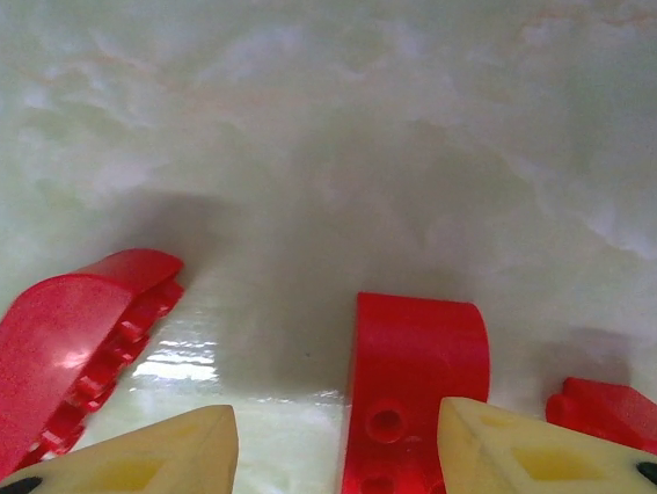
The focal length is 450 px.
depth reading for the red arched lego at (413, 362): 10.3 centimeters.
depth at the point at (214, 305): 12.1 centimeters.
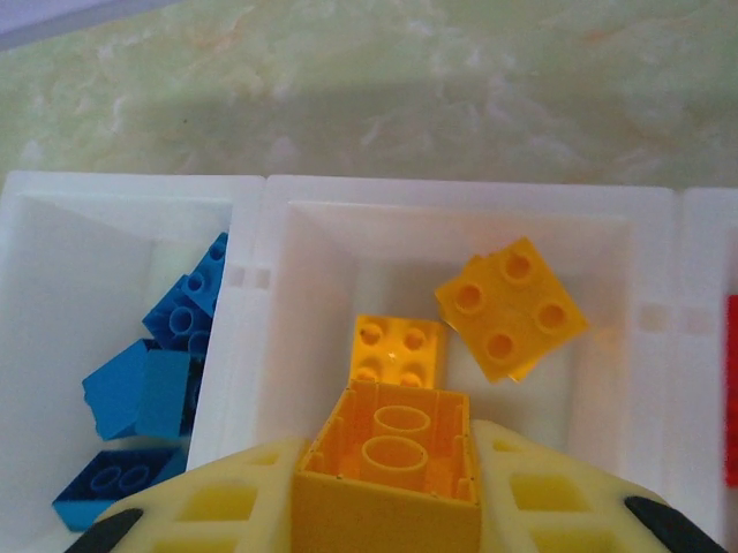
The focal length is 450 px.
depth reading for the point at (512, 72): 21.6 centimeters.
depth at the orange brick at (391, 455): 8.0 centimeters.
